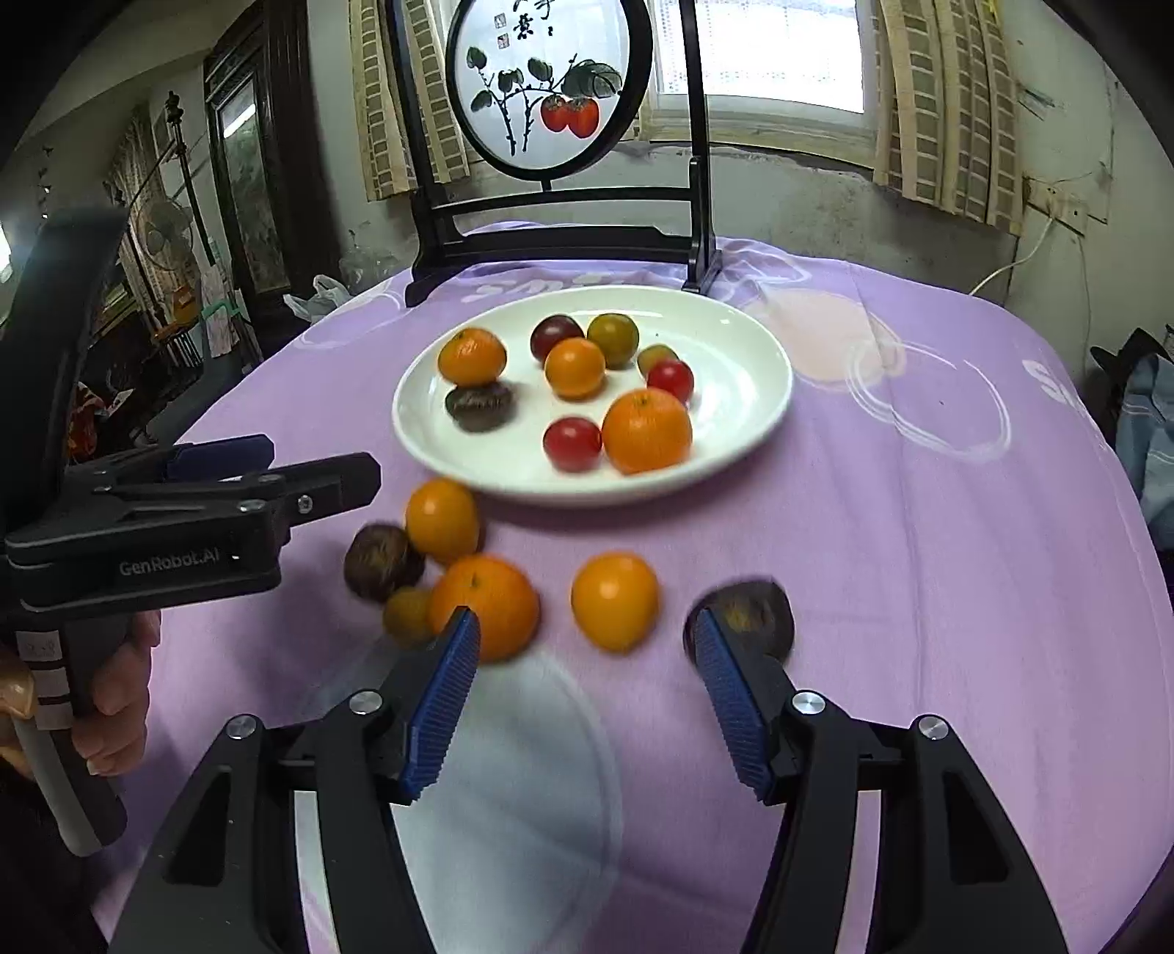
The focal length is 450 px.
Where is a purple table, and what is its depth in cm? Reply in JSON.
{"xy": [918, 558], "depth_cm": 18.2}
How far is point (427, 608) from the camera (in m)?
0.18
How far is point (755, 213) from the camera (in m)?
0.84
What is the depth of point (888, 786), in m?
0.06
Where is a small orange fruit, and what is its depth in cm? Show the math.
Position in the image: (615, 602)
Edges: (615, 552), (615, 654)
Size in the image = 654 - 552 = 102 px
Actual size ≈ 4.1 cm
Distance = focal length × actual size / size in the image = 450 × 4.1 / 102 = 18.1 cm
